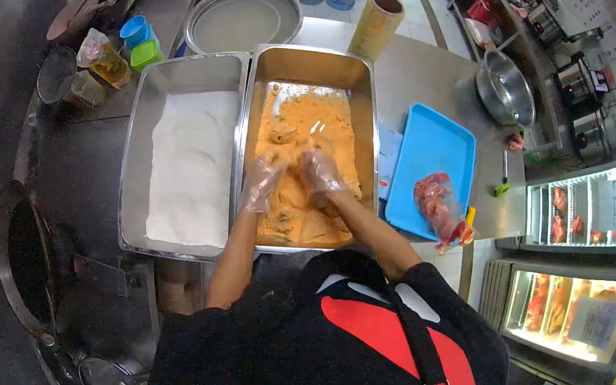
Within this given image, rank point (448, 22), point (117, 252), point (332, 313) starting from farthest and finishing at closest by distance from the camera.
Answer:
point (448, 22), point (117, 252), point (332, 313)

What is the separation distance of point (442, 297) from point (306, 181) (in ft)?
1.187

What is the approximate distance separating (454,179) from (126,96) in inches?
43.81

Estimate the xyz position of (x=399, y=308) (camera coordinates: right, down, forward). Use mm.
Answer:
(109, 137, 250)

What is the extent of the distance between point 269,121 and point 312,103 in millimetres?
142

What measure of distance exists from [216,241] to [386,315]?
0.480 meters

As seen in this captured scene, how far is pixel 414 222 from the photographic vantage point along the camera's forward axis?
26.27 inches

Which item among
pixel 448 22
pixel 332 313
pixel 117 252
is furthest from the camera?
pixel 448 22

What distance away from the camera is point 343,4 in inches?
59.19

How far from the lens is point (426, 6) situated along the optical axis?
1608 millimetres

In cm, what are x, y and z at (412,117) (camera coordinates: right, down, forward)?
(32.5, -23.0, 68.1)

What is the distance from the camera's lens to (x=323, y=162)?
0.511 m

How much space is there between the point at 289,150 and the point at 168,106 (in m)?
0.403

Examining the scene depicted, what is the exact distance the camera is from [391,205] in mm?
659

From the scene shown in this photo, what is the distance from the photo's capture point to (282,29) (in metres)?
0.604

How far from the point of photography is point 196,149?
1.998 feet

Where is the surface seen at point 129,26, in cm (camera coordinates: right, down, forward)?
(-52.3, -49.4, 44.6)

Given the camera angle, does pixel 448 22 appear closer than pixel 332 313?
No

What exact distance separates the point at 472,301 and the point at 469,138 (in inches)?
57.46

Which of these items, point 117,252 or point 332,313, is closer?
point 332,313

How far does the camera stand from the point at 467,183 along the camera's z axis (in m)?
0.699

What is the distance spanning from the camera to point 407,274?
13.84 inches
